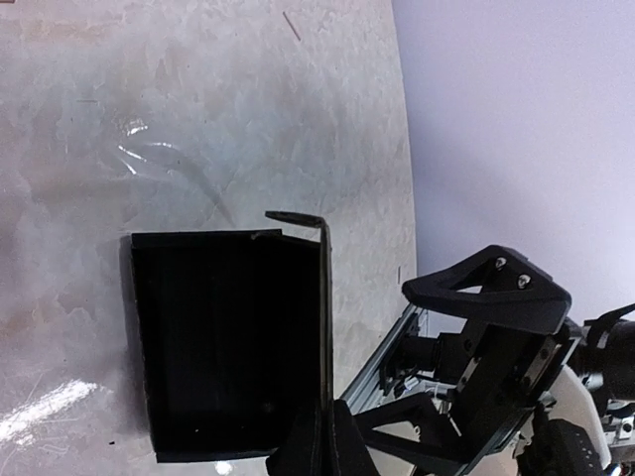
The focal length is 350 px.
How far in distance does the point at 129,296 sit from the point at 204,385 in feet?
0.216

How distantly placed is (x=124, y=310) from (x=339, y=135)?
29.9cm

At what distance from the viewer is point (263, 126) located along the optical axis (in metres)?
0.273

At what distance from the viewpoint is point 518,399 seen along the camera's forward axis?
0.162 meters

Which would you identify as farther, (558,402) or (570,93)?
(570,93)

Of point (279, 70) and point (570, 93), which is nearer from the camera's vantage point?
point (279, 70)

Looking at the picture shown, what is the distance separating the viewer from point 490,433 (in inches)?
6.41

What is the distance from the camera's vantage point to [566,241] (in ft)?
1.934

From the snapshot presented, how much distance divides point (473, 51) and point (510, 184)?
28.3 cm

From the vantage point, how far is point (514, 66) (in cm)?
56.0

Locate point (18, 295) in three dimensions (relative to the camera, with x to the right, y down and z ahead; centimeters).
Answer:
(-13.8, 2.6, 11.8)

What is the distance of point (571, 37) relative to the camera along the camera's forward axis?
1.573 ft

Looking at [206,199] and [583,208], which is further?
[583,208]

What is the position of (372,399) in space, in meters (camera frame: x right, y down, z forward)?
(0.085, 0.251, 0.507)

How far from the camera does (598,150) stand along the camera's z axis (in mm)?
513

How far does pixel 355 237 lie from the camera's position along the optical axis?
0.431 metres

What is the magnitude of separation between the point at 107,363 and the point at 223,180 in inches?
5.62
